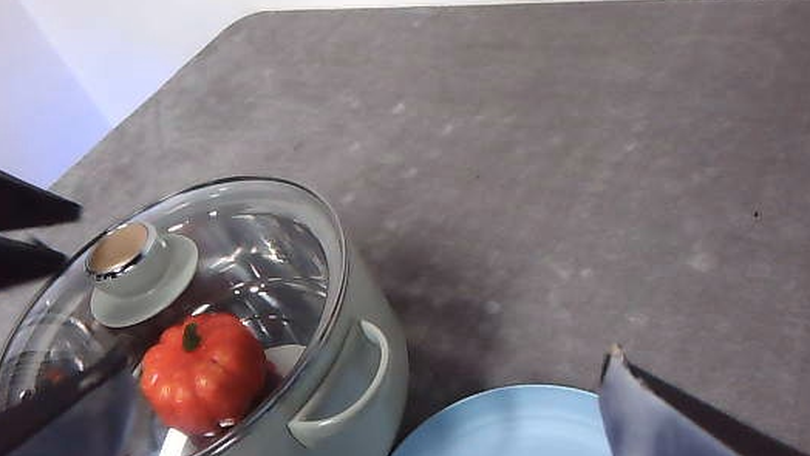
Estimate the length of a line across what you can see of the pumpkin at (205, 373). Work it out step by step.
True size ≈ 7.4 cm
Endpoints: (153, 408), (255, 340)
Size in pixels = √((255 − 153)² + (408 − 340)²) = 123 px
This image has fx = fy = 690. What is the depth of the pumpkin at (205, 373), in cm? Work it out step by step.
Distance = focal length × true size / size in pixels = 690 × 7.4 / 123 = 41.5 cm
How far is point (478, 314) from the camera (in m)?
0.51
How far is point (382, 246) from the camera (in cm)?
60.1
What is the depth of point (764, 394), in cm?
40.4
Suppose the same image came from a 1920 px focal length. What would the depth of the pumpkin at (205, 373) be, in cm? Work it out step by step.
Distance = focal length × true size / size in pixels = 1920 × 7.4 / 123 = 115.5 cm
